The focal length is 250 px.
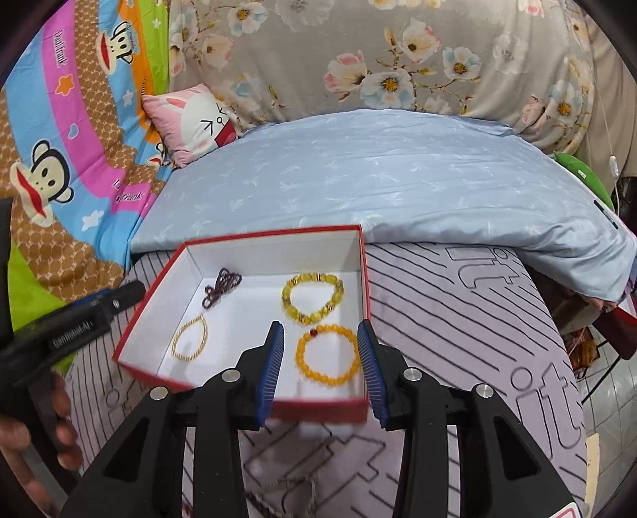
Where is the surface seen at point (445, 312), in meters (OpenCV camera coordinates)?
(0.130, 0.045, 0.230)

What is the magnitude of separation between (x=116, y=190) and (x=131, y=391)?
0.519 m

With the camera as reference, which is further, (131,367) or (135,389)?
(135,389)

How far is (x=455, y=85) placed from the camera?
67.4 cm

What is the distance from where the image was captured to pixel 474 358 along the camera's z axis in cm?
18.5

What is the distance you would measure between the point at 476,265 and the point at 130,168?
0.850 metres

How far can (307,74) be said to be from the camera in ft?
2.488

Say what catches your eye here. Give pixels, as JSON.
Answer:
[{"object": "orange bead bracelet", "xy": [327, 356]}]

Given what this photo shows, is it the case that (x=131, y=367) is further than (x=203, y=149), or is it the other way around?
(x=203, y=149)

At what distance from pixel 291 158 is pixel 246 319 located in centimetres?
44.5

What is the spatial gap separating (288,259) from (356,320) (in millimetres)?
109

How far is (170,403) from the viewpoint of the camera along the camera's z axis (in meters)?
0.061

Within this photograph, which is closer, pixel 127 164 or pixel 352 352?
pixel 352 352

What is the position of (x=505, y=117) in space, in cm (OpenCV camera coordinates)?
(77.3, -62.8, 66.4)

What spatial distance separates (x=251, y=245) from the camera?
284 millimetres

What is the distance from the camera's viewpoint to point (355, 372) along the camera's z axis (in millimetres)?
200

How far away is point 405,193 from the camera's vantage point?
361 millimetres

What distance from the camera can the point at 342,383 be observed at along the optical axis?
19.5 centimetres
